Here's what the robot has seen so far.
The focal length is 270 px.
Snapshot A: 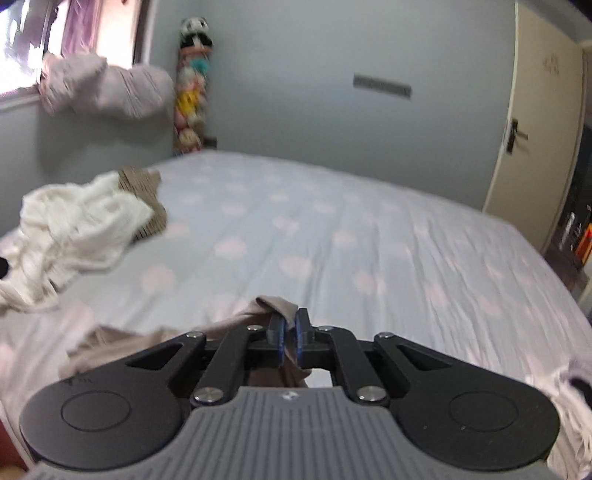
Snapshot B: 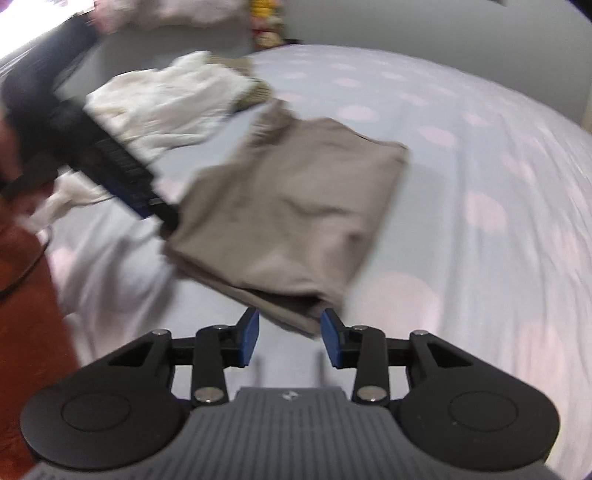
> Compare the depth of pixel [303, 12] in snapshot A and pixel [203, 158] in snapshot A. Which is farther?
pixel [303, 12] in snapshot A
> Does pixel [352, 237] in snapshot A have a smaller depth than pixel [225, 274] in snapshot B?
no
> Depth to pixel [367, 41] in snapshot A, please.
approx. 1.47 meters
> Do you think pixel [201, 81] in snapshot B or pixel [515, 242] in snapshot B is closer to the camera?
pixel [515, 242] in snapshot B
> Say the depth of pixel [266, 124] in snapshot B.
approx. 0.31 meters
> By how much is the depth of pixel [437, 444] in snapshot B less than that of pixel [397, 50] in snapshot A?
1.39 meters
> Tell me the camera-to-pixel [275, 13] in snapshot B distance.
approx. 1.46 meters
